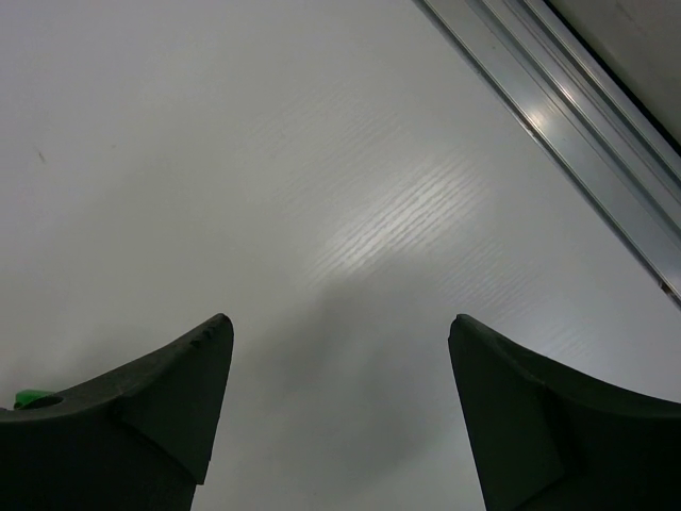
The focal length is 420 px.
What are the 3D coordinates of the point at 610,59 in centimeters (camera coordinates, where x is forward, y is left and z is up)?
(28.4, -18.2, 13.7)

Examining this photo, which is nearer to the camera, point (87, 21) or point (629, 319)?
point (629, 319)

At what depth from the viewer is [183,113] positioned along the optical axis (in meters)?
0.29

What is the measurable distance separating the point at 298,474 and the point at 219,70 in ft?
0.93

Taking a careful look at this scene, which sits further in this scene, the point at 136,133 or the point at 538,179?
the point at 136,133

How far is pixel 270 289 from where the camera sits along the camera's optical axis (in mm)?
285

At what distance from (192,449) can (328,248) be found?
185 millimetres

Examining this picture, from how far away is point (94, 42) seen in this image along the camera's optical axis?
0.977 ft

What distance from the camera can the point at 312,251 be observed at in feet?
0.93

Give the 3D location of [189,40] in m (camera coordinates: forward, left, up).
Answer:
(0.291, 0.109, 0.153)

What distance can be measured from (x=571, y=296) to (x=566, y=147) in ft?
0.33

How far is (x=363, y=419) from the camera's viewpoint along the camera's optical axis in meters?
0.28

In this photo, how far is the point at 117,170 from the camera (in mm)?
296

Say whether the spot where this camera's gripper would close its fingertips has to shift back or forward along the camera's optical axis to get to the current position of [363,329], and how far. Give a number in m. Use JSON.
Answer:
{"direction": "forward", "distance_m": 0.131}

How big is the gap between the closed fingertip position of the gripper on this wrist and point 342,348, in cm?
13.7

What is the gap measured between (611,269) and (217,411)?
10.01 inches

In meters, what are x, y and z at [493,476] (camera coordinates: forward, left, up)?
(0.106, -0.038, -0.056)

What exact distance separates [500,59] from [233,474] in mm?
337

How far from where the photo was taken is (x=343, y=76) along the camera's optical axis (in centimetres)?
28.1

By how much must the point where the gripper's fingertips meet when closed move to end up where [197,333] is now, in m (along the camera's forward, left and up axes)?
(-0.026, 0.041, 0.001)

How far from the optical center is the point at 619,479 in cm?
5.9

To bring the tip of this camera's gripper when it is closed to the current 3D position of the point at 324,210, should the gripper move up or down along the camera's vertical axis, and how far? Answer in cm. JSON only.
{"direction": "up", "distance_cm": 5.6}

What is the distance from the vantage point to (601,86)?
283 millimetres

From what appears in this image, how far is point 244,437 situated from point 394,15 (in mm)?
304
